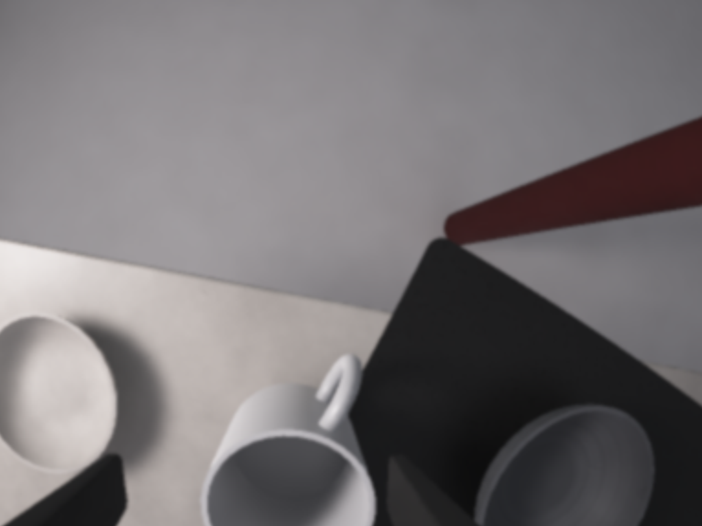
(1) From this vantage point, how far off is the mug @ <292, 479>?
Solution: I'd say 30.4 cm.
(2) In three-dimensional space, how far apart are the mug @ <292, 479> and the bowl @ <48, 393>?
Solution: About 18.8 cm apart.
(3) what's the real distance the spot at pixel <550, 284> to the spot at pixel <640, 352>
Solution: Roughly 40.7 cm in a straight line.
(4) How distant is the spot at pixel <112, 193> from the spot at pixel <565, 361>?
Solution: It comes to 115.5 cm.
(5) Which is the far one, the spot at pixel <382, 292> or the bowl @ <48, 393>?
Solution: My answer is the spot at pixel <382, 292>.
